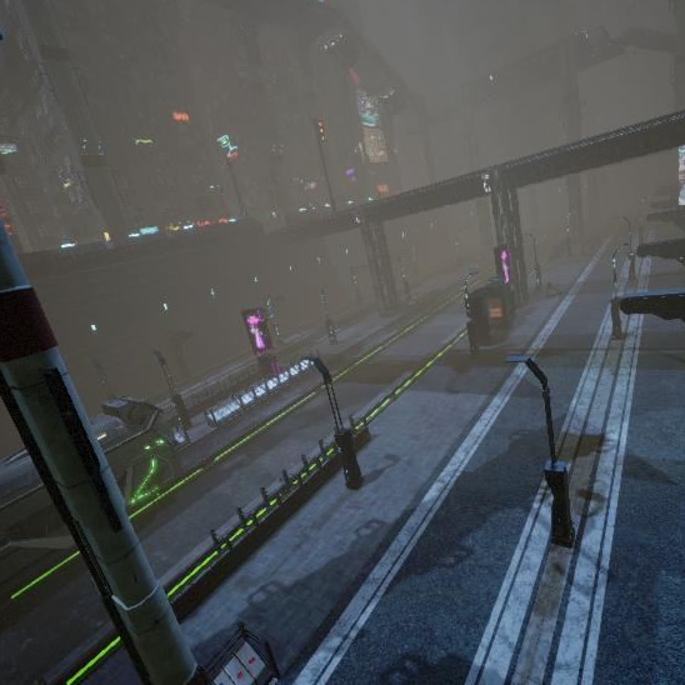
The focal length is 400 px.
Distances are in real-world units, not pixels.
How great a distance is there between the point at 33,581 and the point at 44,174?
48.9m

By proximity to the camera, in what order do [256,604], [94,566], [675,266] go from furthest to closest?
[675,266]
[256,604]
[94,566]

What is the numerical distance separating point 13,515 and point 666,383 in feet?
91.7

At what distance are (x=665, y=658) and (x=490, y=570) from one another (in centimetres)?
387

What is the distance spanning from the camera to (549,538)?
11.9 meters

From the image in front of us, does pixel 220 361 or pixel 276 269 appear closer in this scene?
pixel 220 361

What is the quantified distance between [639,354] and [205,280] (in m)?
36.8

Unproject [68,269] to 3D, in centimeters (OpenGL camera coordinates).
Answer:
(-2237, 595, -3241)

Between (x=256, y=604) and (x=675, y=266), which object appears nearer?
(x=256, y=604)

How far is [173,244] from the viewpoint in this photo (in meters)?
39.2

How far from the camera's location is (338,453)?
17.8 meters

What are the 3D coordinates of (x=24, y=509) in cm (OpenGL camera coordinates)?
(-1229, -645, -1528)

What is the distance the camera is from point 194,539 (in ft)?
56.5

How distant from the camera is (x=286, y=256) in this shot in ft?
166

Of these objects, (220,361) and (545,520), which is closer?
(545,520)

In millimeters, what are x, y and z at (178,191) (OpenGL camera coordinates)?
(-21239, 19430, -51545)

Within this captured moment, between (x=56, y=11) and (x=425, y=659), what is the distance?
61.5 metres

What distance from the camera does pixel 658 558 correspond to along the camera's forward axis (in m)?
10.5

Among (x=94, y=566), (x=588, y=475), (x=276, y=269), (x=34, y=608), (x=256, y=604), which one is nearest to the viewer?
(x=94, y=566)

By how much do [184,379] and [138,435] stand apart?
21374mm

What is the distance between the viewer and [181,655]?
8.81 m

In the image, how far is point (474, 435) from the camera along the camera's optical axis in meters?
17.9

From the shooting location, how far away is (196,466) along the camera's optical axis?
22236mm
